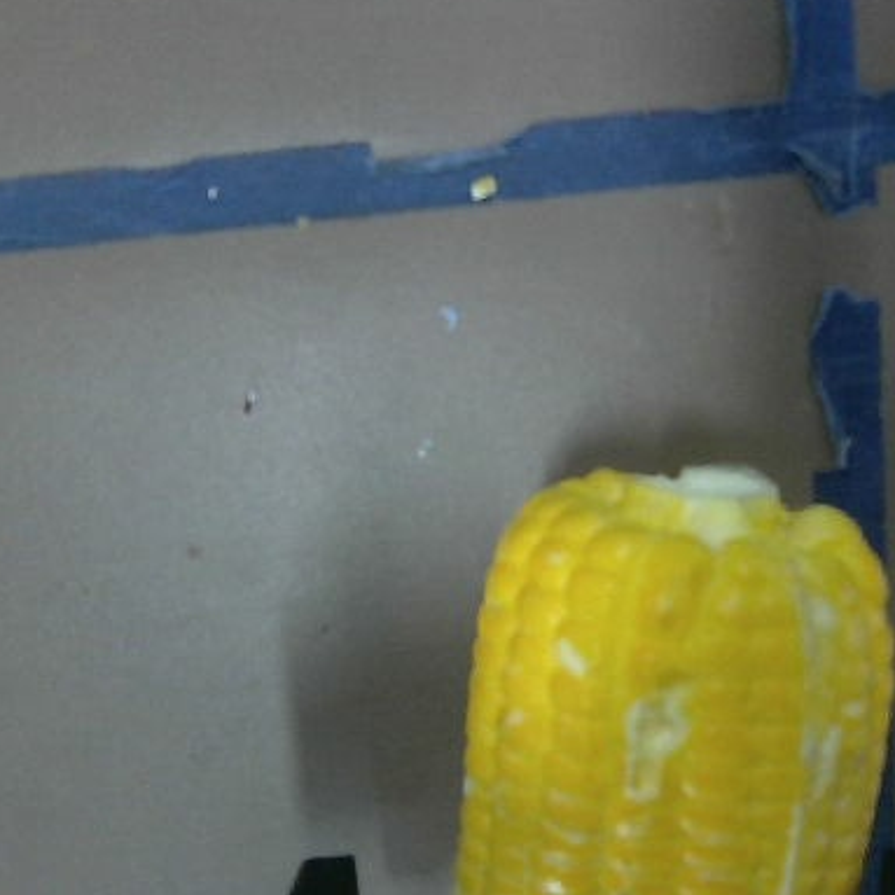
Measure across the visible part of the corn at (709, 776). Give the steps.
Physical span: about 5.2 cm
Edge pixels: (467, 758), (877, 790)
Apparent span = sqrt((877 - 467)^2 + (790 - 758)^2) = 411 px
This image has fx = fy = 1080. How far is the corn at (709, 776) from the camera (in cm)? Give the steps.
Distance = focal length * physical span / apparent span = 1080 * 5.2 / 411 = 13.7 cm
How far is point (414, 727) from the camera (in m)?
0.180
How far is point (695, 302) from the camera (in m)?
0.164
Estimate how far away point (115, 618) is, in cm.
17.7
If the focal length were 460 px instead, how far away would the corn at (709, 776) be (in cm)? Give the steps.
Distance = focal length * physical span / apparent span = 460 * 5.2 / 411 = 5.8 cm
